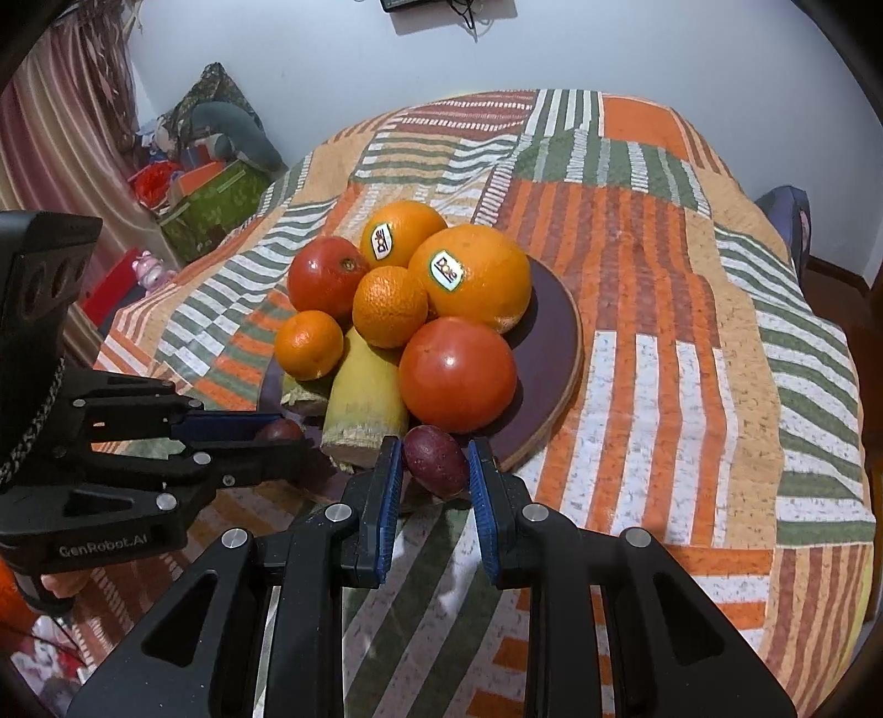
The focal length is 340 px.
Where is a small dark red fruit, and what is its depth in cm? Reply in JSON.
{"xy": [436, 464], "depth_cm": 11.1}
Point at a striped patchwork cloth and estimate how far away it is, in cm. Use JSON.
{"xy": [709, 425], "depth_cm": 11.6}
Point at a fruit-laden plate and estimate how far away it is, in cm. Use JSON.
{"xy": [547, 337], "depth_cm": 16.4}
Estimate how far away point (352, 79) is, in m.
0.924
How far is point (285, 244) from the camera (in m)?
0.377
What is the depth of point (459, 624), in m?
0.100
